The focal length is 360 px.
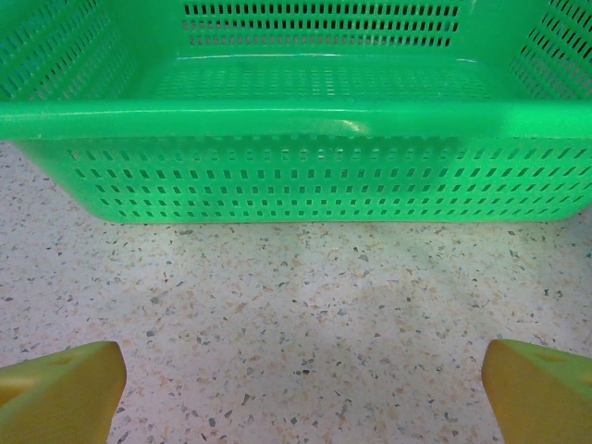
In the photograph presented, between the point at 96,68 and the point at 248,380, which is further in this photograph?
the point at 96,68

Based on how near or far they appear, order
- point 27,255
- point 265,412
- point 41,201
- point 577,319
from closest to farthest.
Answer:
1. point 265,412
2. point 577,319
3. point 27,255
4. point 41,201

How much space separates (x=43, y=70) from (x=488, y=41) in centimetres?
32.9

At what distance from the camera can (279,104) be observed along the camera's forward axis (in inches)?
4.62

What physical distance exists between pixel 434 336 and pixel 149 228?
16.3 centimetres

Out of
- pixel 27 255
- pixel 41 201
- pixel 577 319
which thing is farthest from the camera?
pixel 41 201

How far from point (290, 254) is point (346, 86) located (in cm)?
17.3

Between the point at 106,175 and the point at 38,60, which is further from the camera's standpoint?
the point at 38,60

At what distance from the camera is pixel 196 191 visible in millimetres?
173

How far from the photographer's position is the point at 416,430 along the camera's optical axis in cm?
14.4

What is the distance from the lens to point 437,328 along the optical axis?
0.562 ft

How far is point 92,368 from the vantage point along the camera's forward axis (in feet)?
0.269

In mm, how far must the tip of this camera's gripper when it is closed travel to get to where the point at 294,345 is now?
76

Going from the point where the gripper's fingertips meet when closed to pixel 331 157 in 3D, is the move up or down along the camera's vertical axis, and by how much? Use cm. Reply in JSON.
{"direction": "up", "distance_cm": 6.3}

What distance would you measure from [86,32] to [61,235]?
131 millimetres

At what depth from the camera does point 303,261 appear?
0.196 meters

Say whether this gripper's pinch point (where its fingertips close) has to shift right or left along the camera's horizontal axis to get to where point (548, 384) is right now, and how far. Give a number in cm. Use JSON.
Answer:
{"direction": "right", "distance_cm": 4.8}

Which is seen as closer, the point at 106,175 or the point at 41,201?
the point at 106,175

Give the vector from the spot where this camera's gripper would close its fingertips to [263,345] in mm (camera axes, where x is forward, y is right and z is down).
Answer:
(73, -17, 20)

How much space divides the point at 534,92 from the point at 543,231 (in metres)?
0.123

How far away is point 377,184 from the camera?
17.0cm

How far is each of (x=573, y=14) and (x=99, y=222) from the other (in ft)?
1.073

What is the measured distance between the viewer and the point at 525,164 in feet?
0.519

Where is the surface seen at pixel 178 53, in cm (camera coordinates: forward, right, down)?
(31.7, -10.4, -15.2)

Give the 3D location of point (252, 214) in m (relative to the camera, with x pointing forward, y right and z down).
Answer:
(0.194, -0.024, -0.006)

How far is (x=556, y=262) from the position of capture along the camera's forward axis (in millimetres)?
196

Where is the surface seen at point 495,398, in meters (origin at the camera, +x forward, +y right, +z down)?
(0.090, 0.050, 0.043)
